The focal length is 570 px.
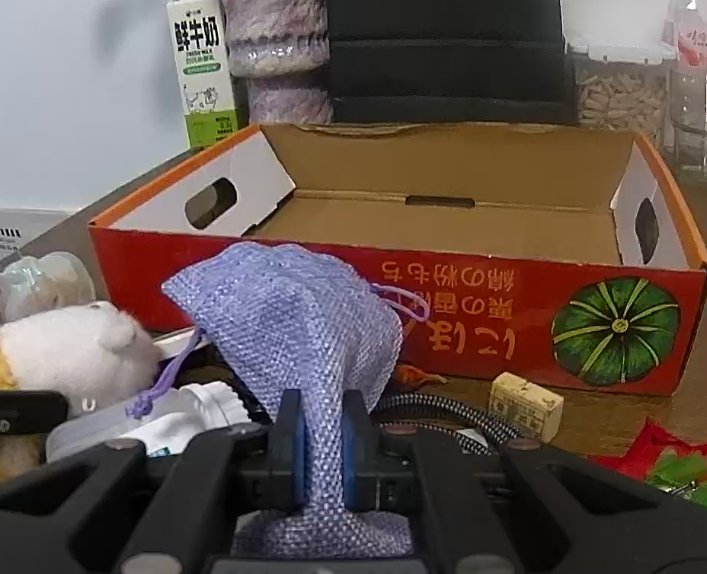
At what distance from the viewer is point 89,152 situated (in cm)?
94.7

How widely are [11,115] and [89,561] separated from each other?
3.922 ft

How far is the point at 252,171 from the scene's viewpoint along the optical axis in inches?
18.29

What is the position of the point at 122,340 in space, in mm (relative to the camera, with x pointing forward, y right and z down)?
(232, -100, 24)

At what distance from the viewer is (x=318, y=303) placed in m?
0.143

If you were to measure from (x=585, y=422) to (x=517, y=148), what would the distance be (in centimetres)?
25.8

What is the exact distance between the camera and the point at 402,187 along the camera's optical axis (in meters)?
0.480

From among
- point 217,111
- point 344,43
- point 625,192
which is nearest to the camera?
point 625,192

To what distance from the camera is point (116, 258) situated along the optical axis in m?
0.311

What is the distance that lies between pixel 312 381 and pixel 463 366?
158 millimetres

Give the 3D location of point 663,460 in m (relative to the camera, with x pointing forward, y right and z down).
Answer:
(0.160, 0.102, 0.057)

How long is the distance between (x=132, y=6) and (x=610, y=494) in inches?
36.41

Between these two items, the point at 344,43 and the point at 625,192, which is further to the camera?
the point at 344,43

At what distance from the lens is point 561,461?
0.084 m

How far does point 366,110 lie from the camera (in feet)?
1.994

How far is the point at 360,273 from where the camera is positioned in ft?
0.856

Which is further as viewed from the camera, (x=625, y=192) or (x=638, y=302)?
(x=625, y=192)

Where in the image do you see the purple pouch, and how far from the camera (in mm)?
[296, 320], 142 mm
